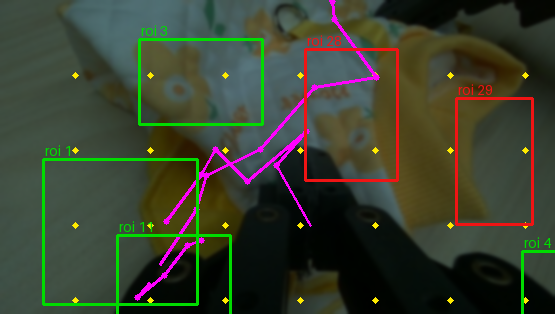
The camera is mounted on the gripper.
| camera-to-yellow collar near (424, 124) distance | 0.11 m |
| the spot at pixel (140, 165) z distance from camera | 0.12 m |
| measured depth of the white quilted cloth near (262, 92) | 0.10 m |
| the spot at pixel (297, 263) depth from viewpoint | 0.08 m |
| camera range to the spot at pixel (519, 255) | 0.13 m |
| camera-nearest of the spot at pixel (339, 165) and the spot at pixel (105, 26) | the spot at pixel (105, 26) |
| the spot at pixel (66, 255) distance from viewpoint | 0.10 m |
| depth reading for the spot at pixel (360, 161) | 0.09 m |
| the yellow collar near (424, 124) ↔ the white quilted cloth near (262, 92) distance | 0.06 m |
